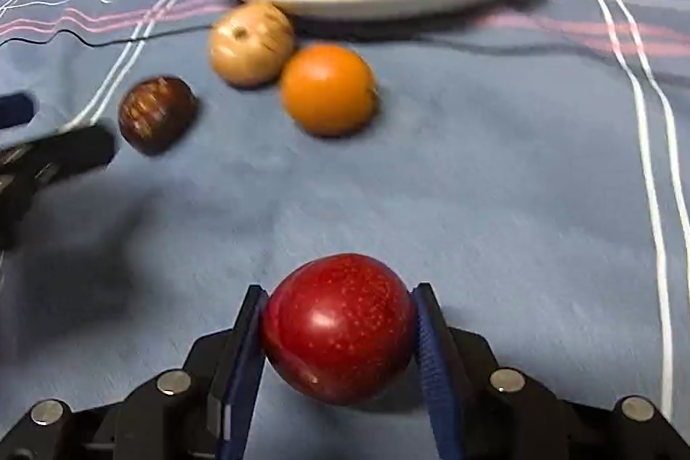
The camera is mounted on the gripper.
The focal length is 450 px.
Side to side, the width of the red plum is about 36 mm.
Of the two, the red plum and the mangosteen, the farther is the mangosteen.
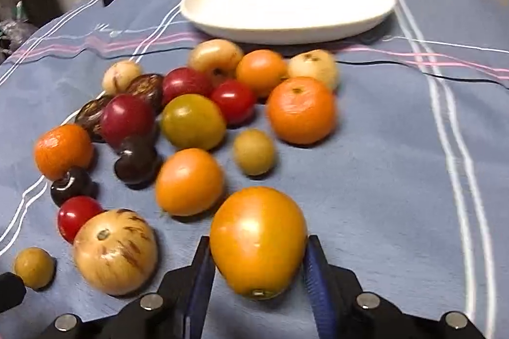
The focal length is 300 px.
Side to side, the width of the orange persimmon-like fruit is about 35 mm.
